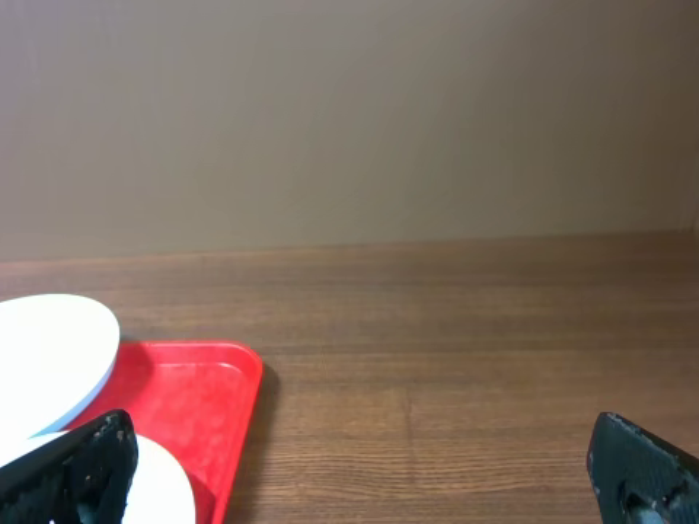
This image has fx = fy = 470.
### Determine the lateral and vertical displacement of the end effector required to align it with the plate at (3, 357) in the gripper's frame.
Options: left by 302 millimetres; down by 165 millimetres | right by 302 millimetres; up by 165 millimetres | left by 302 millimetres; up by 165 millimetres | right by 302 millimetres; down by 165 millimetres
left by 302 millimetres; down by 165 millimetres

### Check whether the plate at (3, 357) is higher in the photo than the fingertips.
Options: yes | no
yes

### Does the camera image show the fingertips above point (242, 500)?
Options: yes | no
yes

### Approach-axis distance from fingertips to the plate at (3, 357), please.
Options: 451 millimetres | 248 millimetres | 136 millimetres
248 millimetres

